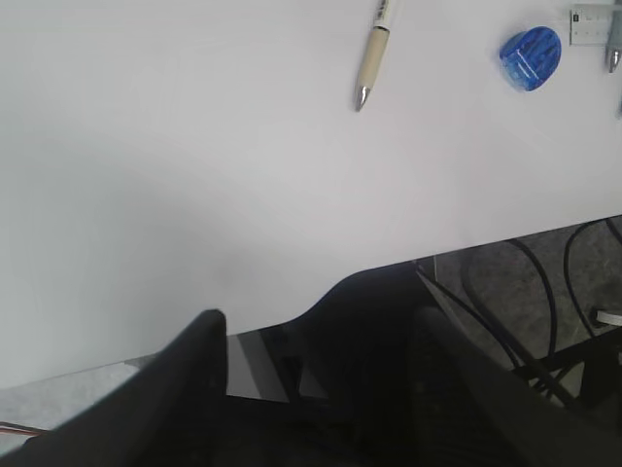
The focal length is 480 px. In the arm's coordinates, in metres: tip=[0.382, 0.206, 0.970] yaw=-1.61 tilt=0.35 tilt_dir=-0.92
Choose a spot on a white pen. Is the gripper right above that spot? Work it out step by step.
White pen: pixel (379, 36)
Where the gripper would land: (232, 223)
Gap right in the picture ~ 0.097 m
Gap up in the picture ~ 0.121 m
Picture right, in the arm's axes = (cos(yaw), sin(yaw)) = (cos(-1.61), sin(-1.61)) = (-0.039, -0.999)
Picture up, in the arm's axes = (-sin(yaw), cos(yaw)) = (0.999, -0.039)
Move = gap right * picture right + gap up * picture up = 0.097 * (-0.039, -0.999) + 0.121 * (0.999, -0.039) = (0.117, -0.102) m
New position = tip + move = (0.382, 0.206) + (0.117, -0.102) = (0.499, 0.104) m
Distance to move = sqrt(0.117**2 + (-0.102)**2) = 0.155 m
Lined up (within 0.02 m)? 0.155 >= 0.02, so no
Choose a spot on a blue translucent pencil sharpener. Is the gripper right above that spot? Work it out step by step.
Blue translucent pencil sharpener: pixel (530, 57)
Where the gripper would land: (232, 223)
Gap right in the picture ~ 0.209 m
Gap up in the picture ~ 0.111 m
Picture right, in the arm's axes = (cos(yaw), sin(yaw)) = (cos(-1.61), sin(-1.61)) = (-0.039, -0.999)
Picture up, in the arm's axes = (-sin(yaw), cos(yaw)) = (0.999, -0.039)
Move = gap right * picture right + gap up * picture up = 0.209 * (-0.039, -0.999) + 0.111 * (0.999, -0.039) = (0.103, -0.213) m
New position = tip + move = (0.382, 0.206) + (0.103, -0.213) = (0.485, -0.007) m
Distance to move = sqrt(0.103**2 + (-0.213)**2) = 0.237 m
Lined up (within 0.02 m)? 0.237 >= 0.02, so no
